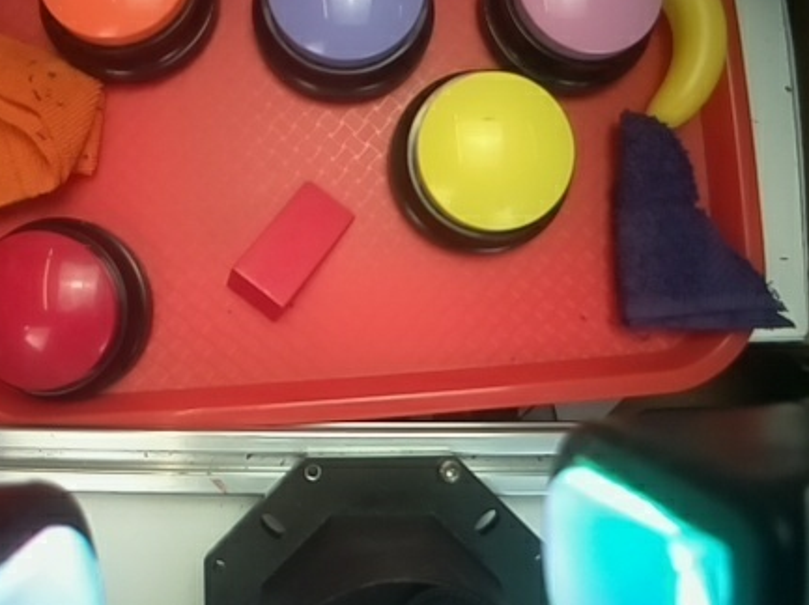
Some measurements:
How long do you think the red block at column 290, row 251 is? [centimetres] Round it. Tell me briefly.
Best guess, 6 centimetres.
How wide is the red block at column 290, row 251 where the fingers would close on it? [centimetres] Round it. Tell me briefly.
Approximately 3 centimetres.
